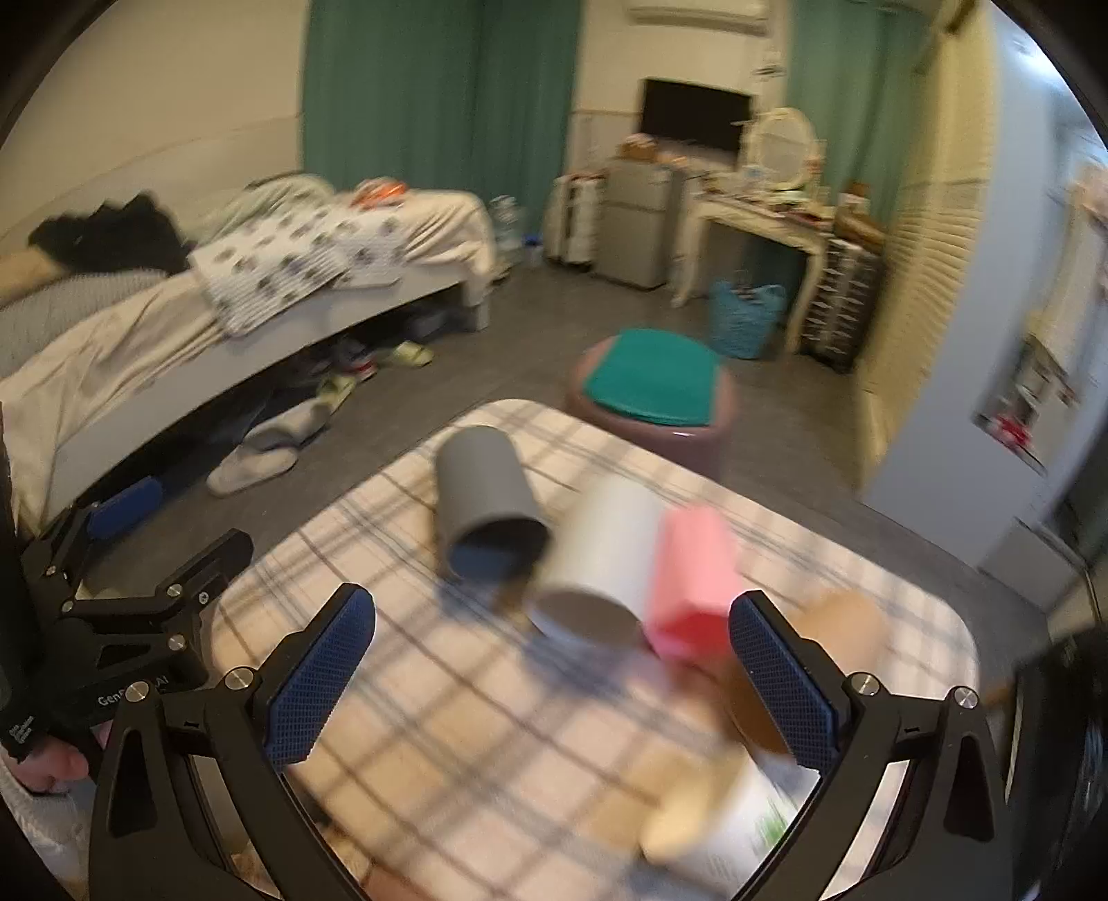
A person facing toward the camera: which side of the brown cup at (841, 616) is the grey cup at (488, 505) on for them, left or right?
right
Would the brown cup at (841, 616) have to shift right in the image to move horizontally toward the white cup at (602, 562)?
no
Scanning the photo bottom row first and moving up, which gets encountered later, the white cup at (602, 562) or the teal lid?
the teal lid
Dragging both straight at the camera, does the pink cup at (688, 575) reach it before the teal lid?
yes
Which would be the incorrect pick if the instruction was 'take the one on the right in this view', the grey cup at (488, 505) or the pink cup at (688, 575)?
the grey cup
